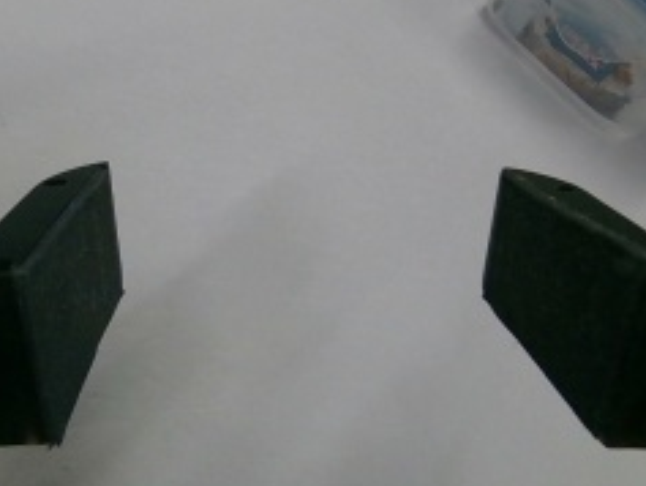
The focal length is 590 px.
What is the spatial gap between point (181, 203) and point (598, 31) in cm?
17.1

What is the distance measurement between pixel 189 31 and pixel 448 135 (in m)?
0.094

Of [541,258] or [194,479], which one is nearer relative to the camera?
[541,258]

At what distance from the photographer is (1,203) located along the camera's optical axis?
0.129 metres

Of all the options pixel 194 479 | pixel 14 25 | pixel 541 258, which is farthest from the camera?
pixel 14 25

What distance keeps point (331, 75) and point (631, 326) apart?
0.460 ft

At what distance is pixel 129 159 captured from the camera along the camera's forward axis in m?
0.149

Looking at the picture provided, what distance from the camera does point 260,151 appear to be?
0.170m

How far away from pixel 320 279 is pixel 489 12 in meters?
0.162

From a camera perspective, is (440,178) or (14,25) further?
(440,178)

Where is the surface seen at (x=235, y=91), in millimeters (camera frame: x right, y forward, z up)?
(-27, 177, 46)

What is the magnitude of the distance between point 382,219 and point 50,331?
0.117 metres

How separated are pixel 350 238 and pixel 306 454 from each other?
0.199 feet

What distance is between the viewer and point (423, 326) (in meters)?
0.165

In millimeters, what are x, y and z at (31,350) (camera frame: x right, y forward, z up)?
(-36, 70, -13)

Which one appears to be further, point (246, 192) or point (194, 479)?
point (246, 192)

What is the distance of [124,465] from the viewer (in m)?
0.115

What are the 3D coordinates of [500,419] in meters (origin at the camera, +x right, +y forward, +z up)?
(0.046, 0.161, -0.046)

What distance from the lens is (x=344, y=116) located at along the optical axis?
0.628ft

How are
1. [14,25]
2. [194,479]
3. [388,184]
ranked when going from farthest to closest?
[388,184] > [14,25] > [194,479]

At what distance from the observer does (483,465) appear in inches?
5.97

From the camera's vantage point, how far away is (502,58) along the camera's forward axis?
0.247 metres

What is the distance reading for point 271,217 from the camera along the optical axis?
160 mm
